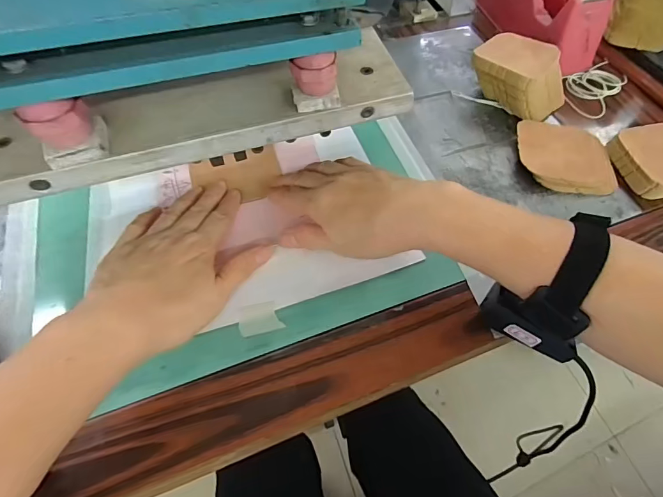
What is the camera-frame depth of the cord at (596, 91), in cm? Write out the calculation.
Opposite edges: (607, 63), (571, 107)
Physical size across the line of sight ≈ 7.1 cm
Apparent size = sqrt((607 - 571)^2 + (107 - 63)^2) = 57 px
Focal length ≈ 420 px
Distance from the camera = focal length * physical size / apparent size = 420 * 7.1 / 57 = 52.3 cm
